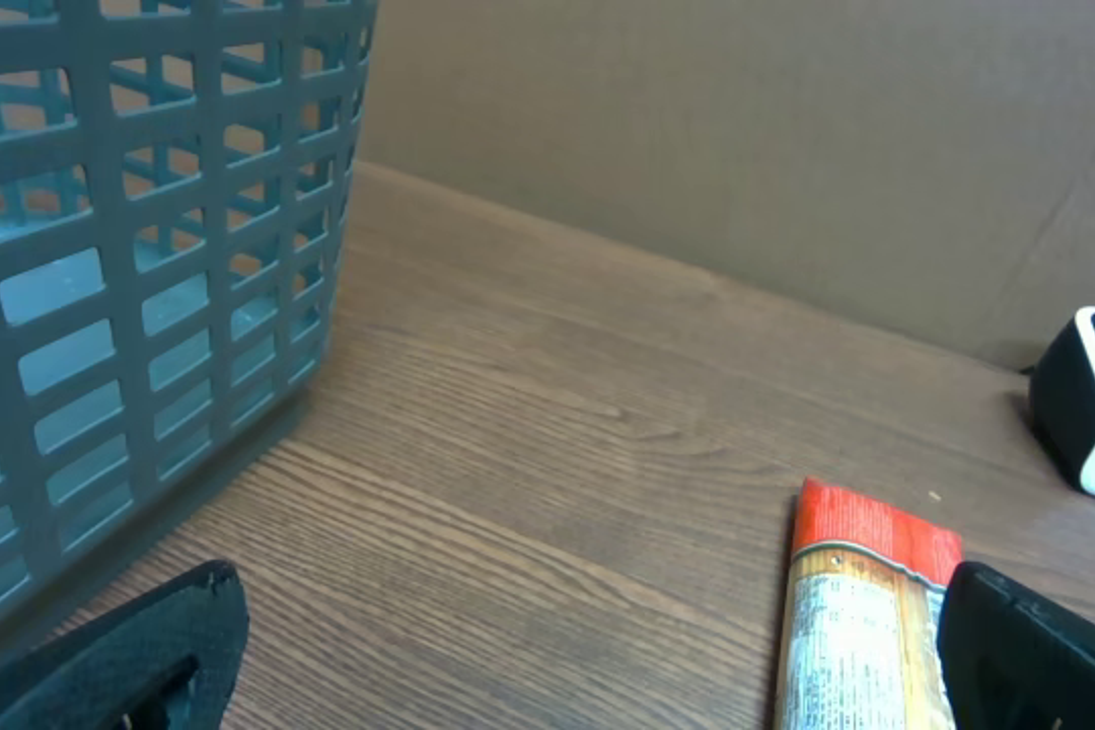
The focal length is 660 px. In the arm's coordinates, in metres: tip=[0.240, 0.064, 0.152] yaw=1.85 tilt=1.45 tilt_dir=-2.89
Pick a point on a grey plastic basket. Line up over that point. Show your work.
Grey plastic basket: pixel (144, 122)
Spot straight below the gripper: below the picture
Gap right in the picture ~ -0.119 m
Gap up in the picture ~ 0.116 m
Picture right, in the arm's axes = (cos(yaw), sin(yaw)) = (cos(1.85), sin(1.85)) = (-0.276, 0.961)
Picture up, in the arm's axes = (-sin(yaw), cos(yaw)) = (-0.961, -0.276)
Move = gap right * picture right + gap up * picture up = -0.119 * (-0.276, 0.961) + 0.116 * (-0.961, -0.276) = (-0.079, -0.146) m
Goal = tip + move = (0.240, 0.064) + (-0.079, -0.146) = (0.161, -0.082) m
Length of the move = sqrt((-0.079)**2 + (-0.146)**2) = 0.166 m
Lined up to begin with (within 0.02 m)? 0.166 >= 0.02, so no
